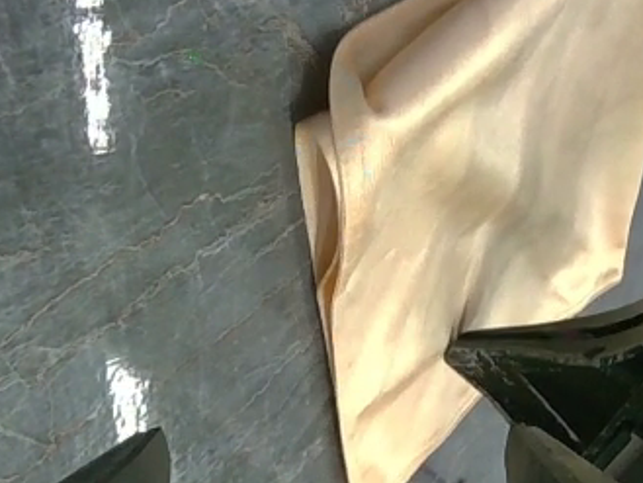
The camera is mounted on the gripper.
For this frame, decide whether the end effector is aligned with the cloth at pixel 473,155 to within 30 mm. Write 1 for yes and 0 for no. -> 0
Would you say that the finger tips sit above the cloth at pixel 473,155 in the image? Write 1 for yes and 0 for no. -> 0.
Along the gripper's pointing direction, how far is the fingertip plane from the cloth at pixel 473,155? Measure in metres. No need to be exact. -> Roughly 0.16 m ahead of the tips.
